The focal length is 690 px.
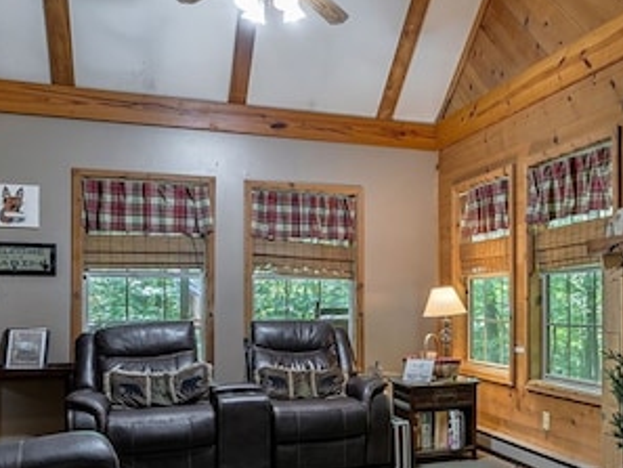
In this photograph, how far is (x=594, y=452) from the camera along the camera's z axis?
4.05 meters

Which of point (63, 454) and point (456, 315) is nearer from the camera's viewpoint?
point (63, 454)

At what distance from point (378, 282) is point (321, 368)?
1.22 metres

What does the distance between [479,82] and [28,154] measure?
11.8 ft

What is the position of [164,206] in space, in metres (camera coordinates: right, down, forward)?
(-1.14, -0.21, 5.79)

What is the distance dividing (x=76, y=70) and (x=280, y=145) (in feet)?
5.34

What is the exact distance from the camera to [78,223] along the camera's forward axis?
5.63m

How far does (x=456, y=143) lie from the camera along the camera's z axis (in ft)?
20.0

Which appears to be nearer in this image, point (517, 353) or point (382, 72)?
point (517, 353)

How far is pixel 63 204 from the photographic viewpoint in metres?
5.64

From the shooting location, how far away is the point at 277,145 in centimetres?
607

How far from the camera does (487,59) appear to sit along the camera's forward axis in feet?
18.5

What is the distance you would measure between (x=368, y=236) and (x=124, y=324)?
2.14 meters

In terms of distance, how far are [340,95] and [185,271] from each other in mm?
1981

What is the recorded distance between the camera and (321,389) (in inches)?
195

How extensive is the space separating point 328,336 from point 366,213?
1.29m

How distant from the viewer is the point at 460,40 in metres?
5.80

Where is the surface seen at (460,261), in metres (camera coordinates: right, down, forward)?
(1.32, 0.24, 5.95)

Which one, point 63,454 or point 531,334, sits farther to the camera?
point 531,334

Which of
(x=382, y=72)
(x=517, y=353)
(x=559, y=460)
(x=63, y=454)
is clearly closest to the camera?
(x=63, y=454)

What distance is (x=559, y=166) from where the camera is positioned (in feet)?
14.9

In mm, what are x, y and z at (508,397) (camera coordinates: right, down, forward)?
(1514, 1255, 5070)

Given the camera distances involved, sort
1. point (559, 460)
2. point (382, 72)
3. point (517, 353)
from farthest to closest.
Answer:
point (382, 72), point (517, 353), point (559, 460)
